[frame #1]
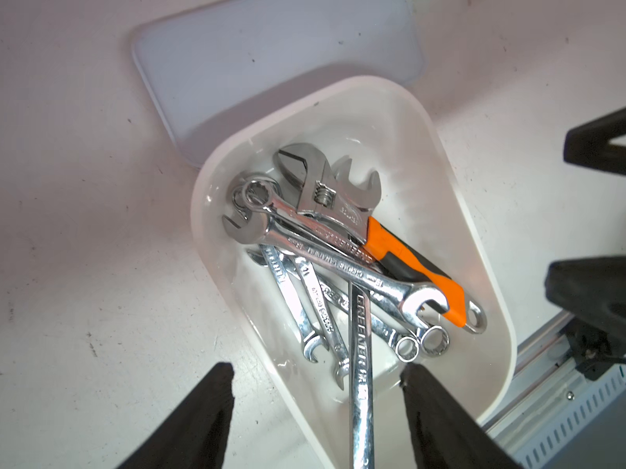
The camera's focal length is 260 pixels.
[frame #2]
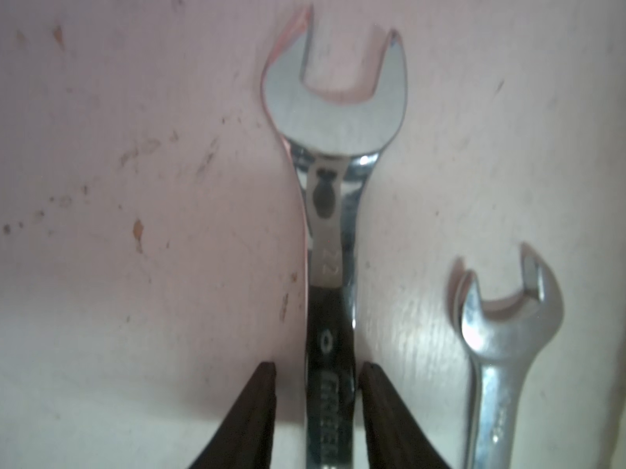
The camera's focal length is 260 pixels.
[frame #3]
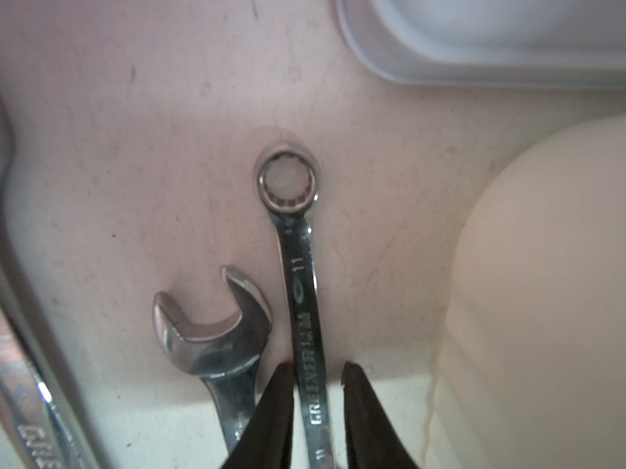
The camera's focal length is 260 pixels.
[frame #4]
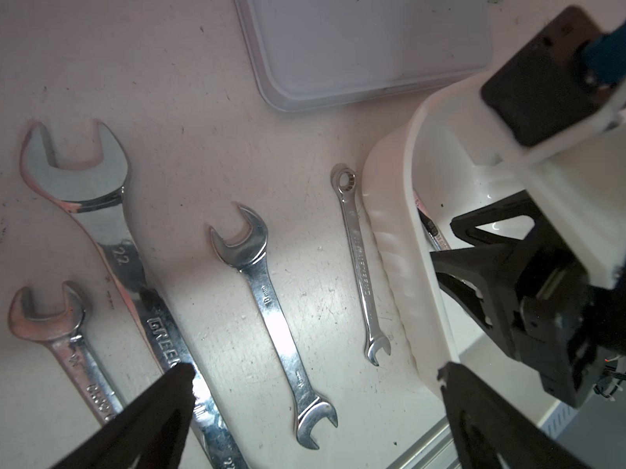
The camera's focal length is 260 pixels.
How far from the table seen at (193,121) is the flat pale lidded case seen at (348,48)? 0.11 m
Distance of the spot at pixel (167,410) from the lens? 0.08 m
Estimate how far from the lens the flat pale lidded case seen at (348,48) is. 0.17 m
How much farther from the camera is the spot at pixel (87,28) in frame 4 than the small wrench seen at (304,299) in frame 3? 0.05 m
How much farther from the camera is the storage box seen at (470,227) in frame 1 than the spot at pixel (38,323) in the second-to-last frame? 0.11 m
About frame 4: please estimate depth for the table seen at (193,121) 0.16 m
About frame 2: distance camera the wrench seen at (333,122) 0.08 m
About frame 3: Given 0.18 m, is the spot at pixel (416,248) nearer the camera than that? yep
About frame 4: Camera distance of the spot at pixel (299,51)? 0.16 m
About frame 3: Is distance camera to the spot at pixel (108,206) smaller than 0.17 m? yep
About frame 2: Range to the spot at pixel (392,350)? 0.10 m
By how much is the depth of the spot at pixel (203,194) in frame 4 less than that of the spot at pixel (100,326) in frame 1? 0.03 m
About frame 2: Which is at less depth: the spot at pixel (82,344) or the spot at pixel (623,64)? the spot at pixel (623,64)
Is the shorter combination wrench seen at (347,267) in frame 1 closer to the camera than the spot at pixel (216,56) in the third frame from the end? nope
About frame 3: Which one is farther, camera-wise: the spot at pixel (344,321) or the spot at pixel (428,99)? the spot at pixel (344,321)
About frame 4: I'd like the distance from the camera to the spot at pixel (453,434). 0.09 m
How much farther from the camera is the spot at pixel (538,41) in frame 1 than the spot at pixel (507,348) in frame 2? 0.17 m
